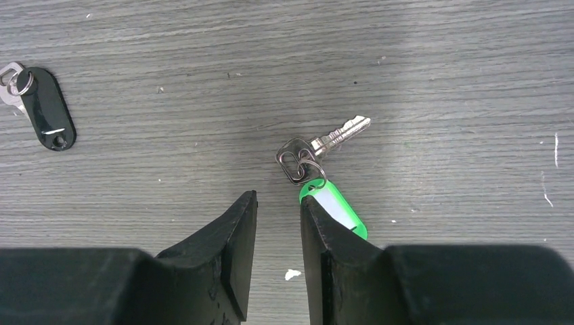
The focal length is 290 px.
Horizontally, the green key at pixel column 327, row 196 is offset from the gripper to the right.
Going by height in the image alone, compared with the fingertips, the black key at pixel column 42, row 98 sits higher.
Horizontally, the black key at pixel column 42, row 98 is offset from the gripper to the left.
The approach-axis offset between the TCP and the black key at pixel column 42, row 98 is 0.054 m.
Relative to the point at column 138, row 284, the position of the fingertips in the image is higher.
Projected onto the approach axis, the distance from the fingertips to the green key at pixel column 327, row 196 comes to 0.007 m.
